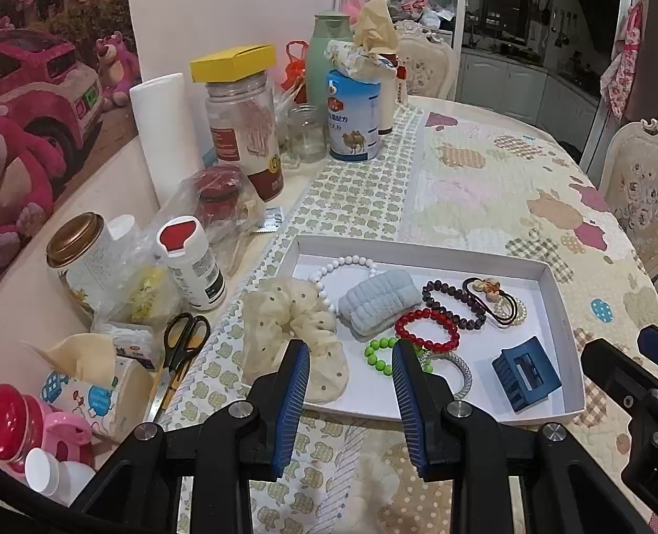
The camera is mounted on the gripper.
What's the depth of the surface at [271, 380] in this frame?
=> 9.8 centimeters.
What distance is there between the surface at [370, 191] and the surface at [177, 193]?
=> 30.9 centimeters.
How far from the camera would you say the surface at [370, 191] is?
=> 52.9 centimeters.
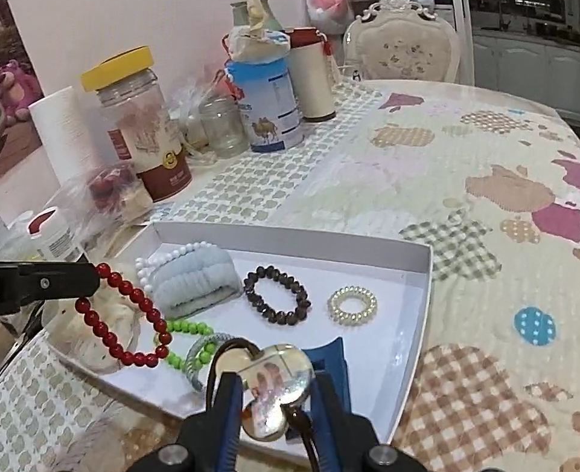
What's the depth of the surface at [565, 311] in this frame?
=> 26.0 centimeters.
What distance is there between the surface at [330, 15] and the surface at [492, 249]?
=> 131.0 centimeters.
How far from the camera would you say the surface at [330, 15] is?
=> 129.4 centimeters.
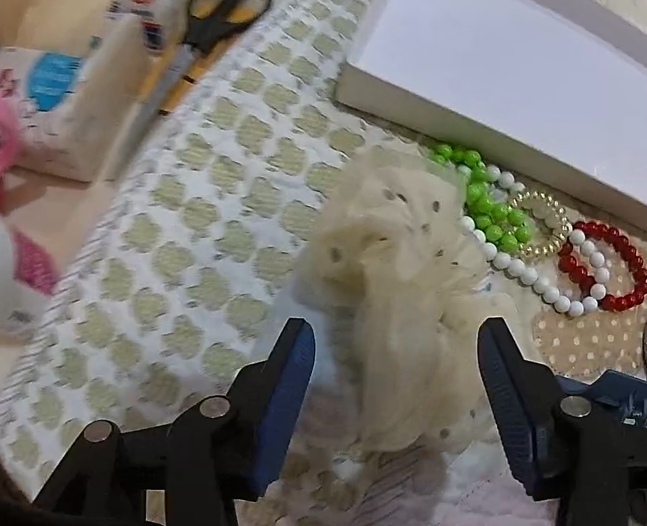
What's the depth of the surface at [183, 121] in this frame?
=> 20.7 centimeters.
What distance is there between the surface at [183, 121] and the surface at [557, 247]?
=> 21.9 centimeters.
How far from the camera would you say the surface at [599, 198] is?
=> 21.0 centimeters.
